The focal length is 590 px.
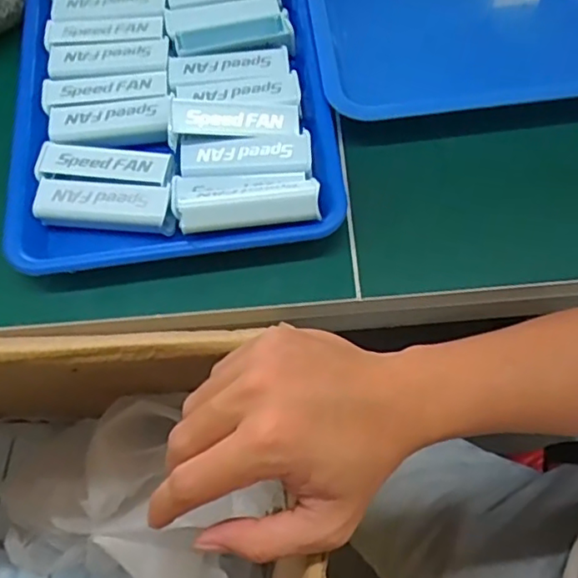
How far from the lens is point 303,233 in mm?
435

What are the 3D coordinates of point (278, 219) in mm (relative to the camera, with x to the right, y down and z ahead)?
(-7, -50, 428)

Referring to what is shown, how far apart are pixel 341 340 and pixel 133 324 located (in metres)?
0.20

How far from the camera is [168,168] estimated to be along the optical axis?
0.46 meters

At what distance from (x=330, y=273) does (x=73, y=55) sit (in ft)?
0.97

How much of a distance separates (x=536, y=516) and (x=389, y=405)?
31.7cm

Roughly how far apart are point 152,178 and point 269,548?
294mm

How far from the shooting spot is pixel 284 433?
247 mm

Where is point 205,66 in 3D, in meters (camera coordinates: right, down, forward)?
(-0.069, -0.187, 0.503)

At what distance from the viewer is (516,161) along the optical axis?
47.9 centimetres

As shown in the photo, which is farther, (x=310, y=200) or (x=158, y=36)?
(x=158, y=36)

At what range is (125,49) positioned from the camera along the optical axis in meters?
0.53

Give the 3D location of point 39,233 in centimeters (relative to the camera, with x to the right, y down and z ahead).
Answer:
(-18.8, -4.3, 46.7)

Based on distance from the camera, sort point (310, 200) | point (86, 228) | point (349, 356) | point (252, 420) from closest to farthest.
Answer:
point (252, 420) < point (349, 356) < point (310, 200) < point (86, 228)

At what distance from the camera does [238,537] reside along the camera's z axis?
0.27 m

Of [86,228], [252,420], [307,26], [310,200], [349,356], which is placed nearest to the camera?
[252,420]

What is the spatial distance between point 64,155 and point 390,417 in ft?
1.13

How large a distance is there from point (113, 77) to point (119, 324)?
21.7cm

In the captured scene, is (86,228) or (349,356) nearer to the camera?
(349,356)

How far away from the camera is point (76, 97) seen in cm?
50.4

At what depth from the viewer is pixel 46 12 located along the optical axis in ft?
1.80

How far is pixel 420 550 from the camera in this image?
1.702 ft

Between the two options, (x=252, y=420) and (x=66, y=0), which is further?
(x=66, y=0)
